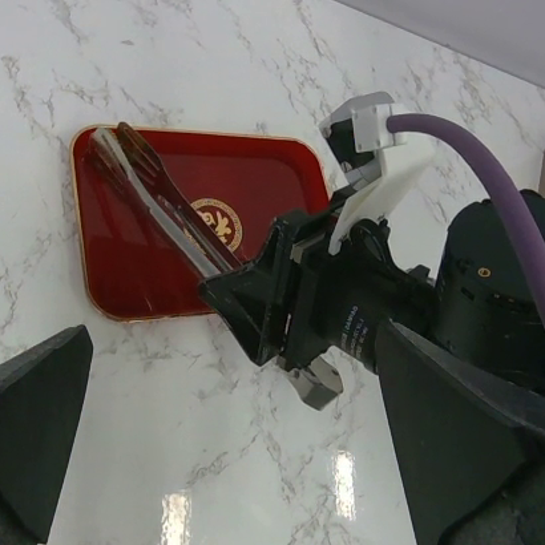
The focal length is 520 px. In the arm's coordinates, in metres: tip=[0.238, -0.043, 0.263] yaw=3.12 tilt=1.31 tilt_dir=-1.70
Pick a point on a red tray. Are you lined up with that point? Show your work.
Red tray: pixel (245, 181)
Spot straight below the gripper: (92, 431)
Error right in the image ≈ 0.115 m
Error up in the image ≈ 0.232 m
Image right, in the arm's axes = (cos(yaw), sin(yaw)) = (cos(3.12), sin(3.12)) = (-1.000, 0.022)
Image up, in the arm's axes = (-sin(yaw), cos(yaw)) = (-0.022, -1.000)
Move = error right × image right + error up × image up = 0.115 × (-1.000, 0.022) + 0.232 × (-0.022, -1.000) = (-0.120, -0.229) m
New position = tip + move = (0.238, -0.043) + (-0.120, -0.229) = (0.118, -0.272) m
Distance to move = √((-0.120)² + (-0.229)²) = 0.259 m
Lined up (within 0.02 m)? 0.259 ≥ 0.02, so no
